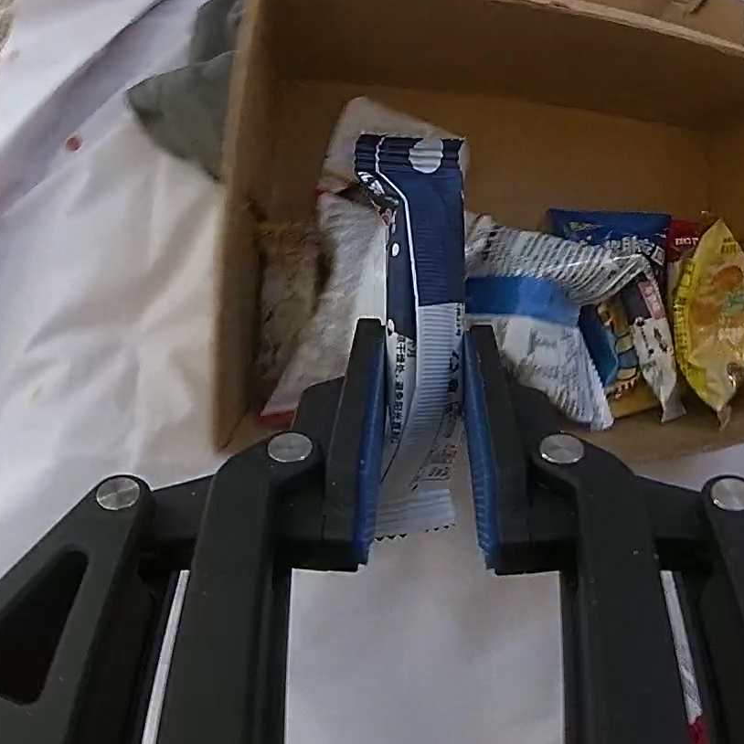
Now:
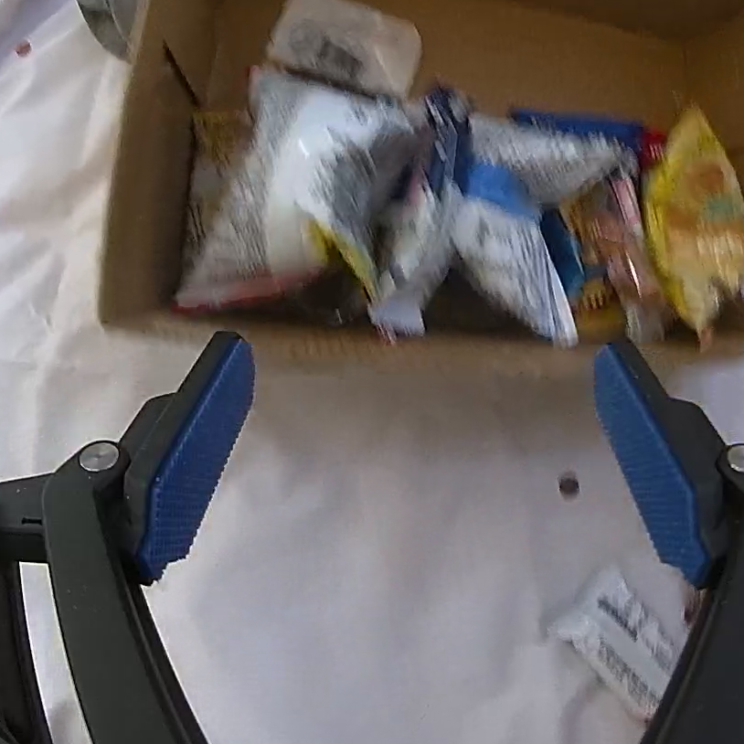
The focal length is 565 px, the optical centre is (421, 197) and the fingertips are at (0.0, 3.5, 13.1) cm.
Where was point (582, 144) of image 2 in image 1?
[616, 251]
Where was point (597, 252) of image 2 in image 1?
[629, 342]
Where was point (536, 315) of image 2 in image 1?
[578, 407]
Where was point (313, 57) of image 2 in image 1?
[373, 174]
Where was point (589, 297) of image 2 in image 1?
[622, 383]
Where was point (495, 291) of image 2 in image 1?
[544, 390]
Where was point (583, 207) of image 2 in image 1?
[616, 303]
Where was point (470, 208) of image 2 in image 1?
[520, 321]
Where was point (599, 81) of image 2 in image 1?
[629, 177]
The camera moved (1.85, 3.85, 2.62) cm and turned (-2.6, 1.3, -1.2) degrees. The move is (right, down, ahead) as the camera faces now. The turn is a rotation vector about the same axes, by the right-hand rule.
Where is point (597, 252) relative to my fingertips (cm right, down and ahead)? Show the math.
Match in image 1: (629, 342)
Lens distortion: too large to triangulate
Estimated depth ≈ 23.9 cm
Right of the camera ≈ 7.7 cm
Down from the camera ≈ 2.4 cm
From the fingertips = (right, down, depth) - fingertips = (7.7, 2.4, 23.9) - (0.0, 3.5, 13.1) = (7.7, -1.1, 10.8) cm
If I closed now, would that point be between the fingertips? no
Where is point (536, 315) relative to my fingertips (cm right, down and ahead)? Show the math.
Match in image 1: (578, 407)
Lens distortion: too large to triangulate
Estimated depth ≈ 21.1 cm
Right of the camera ≈ 4.5 cm
Down from the camera ≈ 4.5 cm
From the fingertips = (right, down, depth) - fingertips = (4.5, 4.5, 21.1) - (0.0, 3.5, 13.1) = (4.5, 1.0, 8.0) cm
If I closed now, would that point be between the fingertips? no
